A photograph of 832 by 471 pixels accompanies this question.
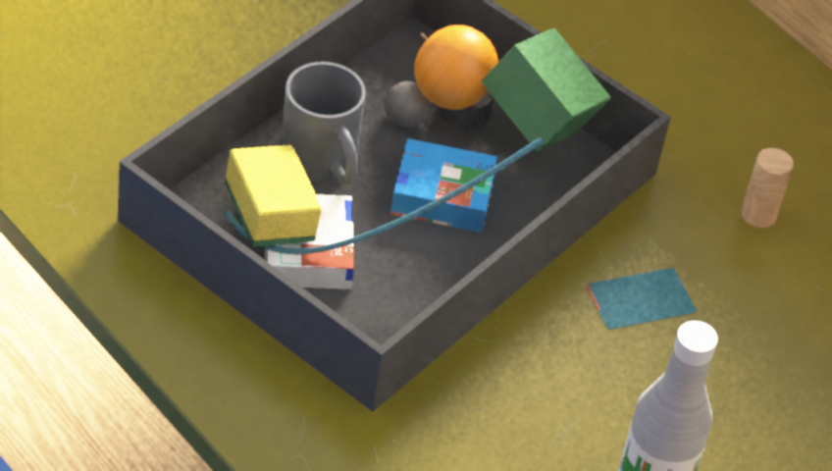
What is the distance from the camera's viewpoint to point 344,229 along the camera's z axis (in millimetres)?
2168

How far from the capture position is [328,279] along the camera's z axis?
214.6cm

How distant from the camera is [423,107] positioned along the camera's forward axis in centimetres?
227.5

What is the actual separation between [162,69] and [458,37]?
0.289 m

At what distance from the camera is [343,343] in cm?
204.7

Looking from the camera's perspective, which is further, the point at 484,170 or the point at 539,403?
the point at 484,170

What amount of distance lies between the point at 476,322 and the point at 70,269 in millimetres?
353

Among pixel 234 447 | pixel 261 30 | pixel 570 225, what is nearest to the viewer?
pixel 234 447

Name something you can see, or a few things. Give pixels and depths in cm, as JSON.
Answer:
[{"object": "mug", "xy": [324, 120], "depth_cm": 218.4}, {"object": "card", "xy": [641, 298], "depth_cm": 219.2}]

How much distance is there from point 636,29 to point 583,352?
1.393ft

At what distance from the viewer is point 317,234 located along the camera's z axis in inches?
85.04

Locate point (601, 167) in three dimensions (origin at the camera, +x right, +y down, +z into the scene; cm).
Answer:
(16.4, -6.0, 219.2)

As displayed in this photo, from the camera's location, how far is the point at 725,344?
216.7 cm

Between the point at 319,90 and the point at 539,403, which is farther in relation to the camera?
the point at 319,90

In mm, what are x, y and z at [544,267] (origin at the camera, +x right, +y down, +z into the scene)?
(114, 28, 2203)

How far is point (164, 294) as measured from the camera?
7.002 ft

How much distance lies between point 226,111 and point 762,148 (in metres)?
0.511

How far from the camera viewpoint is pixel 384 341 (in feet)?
6.962
